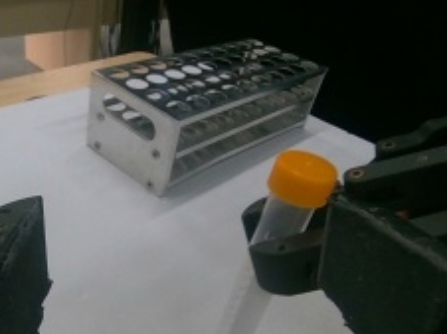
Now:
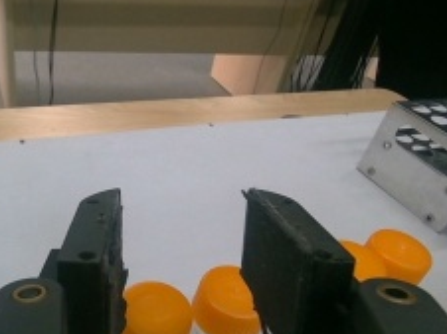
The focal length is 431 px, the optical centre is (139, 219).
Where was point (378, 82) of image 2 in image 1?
[173, 41]
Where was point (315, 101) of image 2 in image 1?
[66, 77]
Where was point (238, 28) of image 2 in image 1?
[30, 6]
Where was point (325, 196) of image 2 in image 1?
[45, 184]
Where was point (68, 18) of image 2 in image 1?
out of view
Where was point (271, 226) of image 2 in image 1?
on the gripper
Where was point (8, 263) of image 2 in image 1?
out of view
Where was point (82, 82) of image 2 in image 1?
out of view
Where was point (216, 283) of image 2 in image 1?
out of view
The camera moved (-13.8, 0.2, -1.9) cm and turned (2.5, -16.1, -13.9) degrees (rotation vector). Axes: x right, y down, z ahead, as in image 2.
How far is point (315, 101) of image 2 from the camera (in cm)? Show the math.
Match in image 1: (66, 77)
Lens distortion: small
Without the rotation = (66, 77) rotated by (-2.5, 16.1, 13.9) degrees = (221, 99)
Shift in x = 221 - 315 = -94 px
Pixels from centre = 221 - 139 = 82 px
Depth = (focal length * move right - pixels from centre * move ahead) / shift = (431 * (-13.8) - 82 * (-1.9)) / (-94) = (-5947.8 - (-155.8)) / (-94) = -5792 / (-94) = 61.6 cm
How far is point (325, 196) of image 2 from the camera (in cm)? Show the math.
Match in image 1: (45, 184)
Lens distortion: small
Without the rotation = (45, 184) rotated by (-2.5, 16.1, 13.9) degrees = (175, 197)
Shift in x = 175 - 325 = -150 px
Pixels from centre = 175 - 139 = 36 px
Depth = (focal length * move right - pixels from centre * move ahead) / shift = (431 * (-13.8) - 36 * (-1.9)) / (-150) = (-5947.8 - (-68.4)) / (-150) = -5879.4 / (-150) = 39.2 cm
